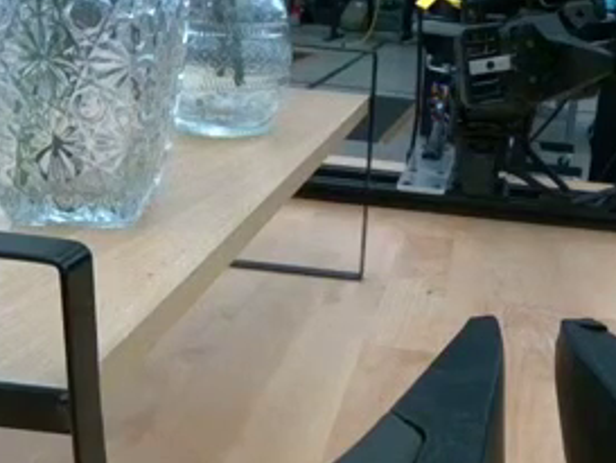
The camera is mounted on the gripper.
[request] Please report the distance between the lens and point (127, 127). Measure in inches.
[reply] 10.3 in
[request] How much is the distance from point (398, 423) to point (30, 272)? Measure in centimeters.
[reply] 18.9 cm
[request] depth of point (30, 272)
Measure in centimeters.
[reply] 23.9 cm
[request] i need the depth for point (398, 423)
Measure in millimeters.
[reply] 72 mm
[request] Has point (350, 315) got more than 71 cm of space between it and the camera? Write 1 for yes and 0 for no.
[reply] 0
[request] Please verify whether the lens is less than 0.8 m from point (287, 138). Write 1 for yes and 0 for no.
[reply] 1
